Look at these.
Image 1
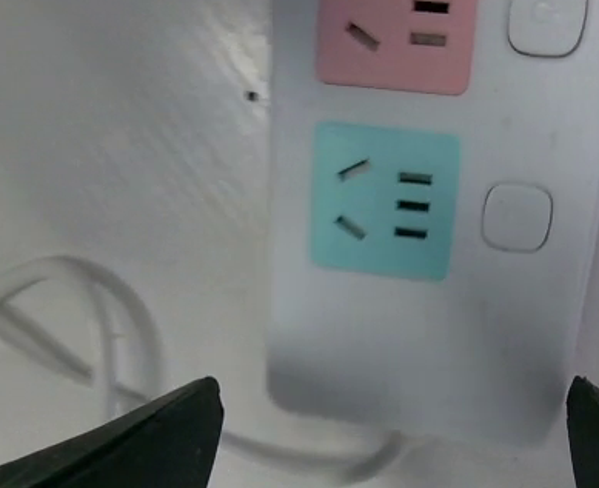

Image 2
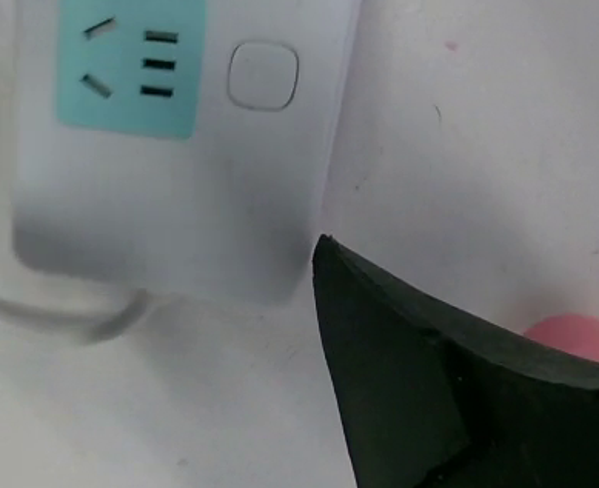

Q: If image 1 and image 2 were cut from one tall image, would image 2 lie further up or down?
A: down
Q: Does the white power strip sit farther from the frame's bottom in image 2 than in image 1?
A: yes
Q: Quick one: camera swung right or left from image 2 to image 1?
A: left
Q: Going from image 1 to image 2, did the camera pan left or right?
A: right
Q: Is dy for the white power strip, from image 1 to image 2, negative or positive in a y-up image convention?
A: positive
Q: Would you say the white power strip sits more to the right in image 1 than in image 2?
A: yes
